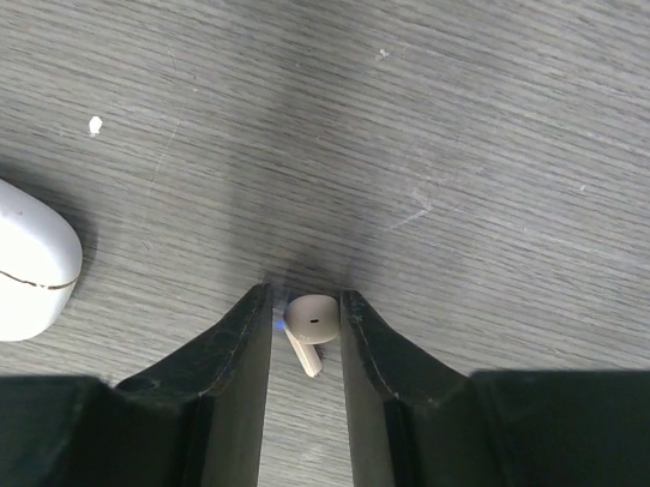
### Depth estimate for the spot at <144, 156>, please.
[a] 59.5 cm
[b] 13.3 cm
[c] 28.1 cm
[b] 13.3 cm

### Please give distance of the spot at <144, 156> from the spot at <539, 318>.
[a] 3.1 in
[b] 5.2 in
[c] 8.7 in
[b] 5.2 in

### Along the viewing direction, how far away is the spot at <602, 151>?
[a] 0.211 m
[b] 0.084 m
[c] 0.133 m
[c] 0.133 m

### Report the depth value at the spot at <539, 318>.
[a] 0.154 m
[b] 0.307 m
[a] 0.154 m

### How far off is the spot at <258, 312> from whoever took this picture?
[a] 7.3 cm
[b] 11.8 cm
[b] 11.8 cm

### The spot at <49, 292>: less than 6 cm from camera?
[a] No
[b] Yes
[a] No

